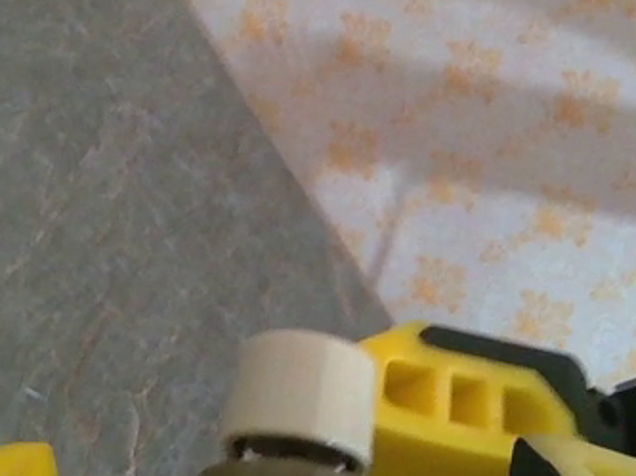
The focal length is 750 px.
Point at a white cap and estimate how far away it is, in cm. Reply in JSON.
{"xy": [306, 383], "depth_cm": 10.4}
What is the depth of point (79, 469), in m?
0.303
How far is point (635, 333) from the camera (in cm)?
61.5
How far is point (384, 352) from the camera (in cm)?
14.8
